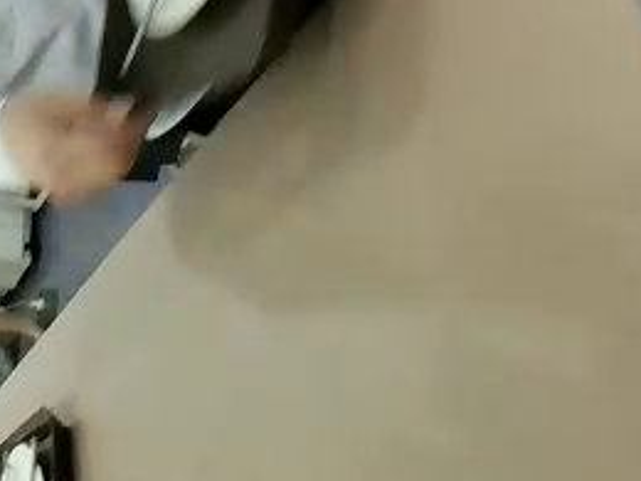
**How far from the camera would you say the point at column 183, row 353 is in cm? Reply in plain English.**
It's about 67.1 cm away.

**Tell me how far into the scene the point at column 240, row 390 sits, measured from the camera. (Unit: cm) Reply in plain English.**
Roughly 58.6 cm from the viewpoint.

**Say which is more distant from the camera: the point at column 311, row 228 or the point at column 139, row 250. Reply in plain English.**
It's the point at column 139, row 250.

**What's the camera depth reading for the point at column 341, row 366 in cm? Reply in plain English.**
Roughly 49.2 cm from the viewpoint.

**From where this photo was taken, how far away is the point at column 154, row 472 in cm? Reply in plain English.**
It's 69.1 cm away.

